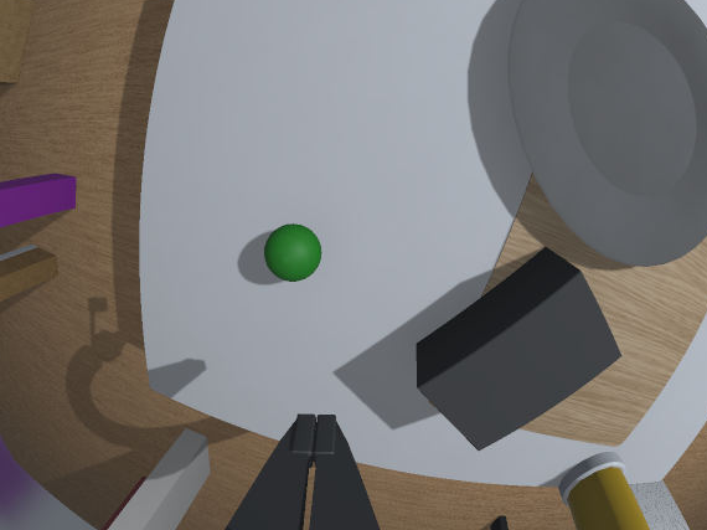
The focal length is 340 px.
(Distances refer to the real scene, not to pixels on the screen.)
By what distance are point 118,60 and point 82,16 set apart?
16.38 inches

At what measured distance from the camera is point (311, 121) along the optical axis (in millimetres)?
242

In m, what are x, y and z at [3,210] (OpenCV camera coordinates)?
(-1.237, -0.190, 0.748)

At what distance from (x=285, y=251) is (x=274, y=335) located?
0.105m

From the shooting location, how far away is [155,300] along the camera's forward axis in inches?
12.31

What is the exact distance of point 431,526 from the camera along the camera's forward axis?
1.371 meters

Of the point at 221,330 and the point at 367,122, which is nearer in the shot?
the point at 367,122

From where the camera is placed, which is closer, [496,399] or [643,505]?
[496,399]

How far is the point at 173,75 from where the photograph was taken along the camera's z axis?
0.243m

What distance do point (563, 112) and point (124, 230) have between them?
4.530 feet

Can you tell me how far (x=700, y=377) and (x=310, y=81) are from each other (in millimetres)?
531

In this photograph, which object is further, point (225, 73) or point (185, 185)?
point (185, 185)

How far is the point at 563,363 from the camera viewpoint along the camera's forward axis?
7.88 inches

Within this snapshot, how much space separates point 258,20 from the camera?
0.725 ft

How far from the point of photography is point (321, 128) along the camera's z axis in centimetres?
24.2

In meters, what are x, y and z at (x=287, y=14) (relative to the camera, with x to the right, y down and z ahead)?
(-0.051, -0.197, 0.217)

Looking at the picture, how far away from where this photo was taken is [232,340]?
31.0cm
